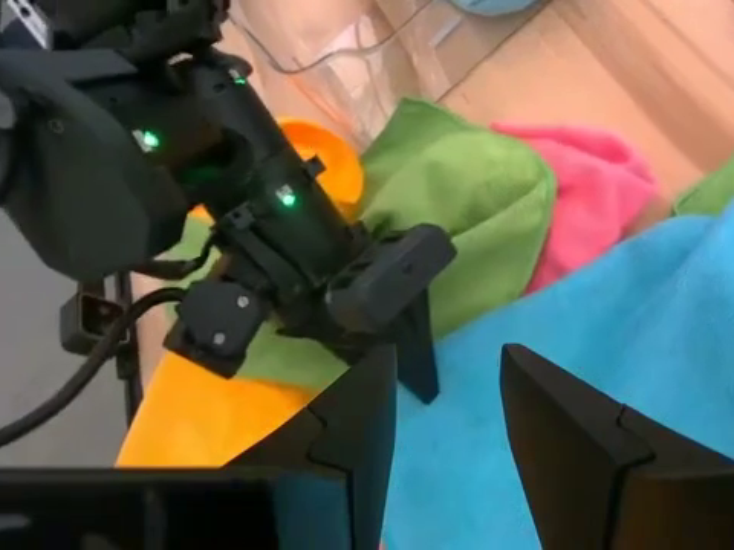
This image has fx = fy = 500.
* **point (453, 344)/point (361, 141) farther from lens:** Point (361, 141).
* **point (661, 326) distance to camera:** 23.7 centimetres.
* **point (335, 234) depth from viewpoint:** 25.2 centimetres.
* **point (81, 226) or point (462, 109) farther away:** Point (462, 109).
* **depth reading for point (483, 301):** 29.5 centimetres.
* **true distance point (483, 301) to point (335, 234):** 10.3 centimetres.
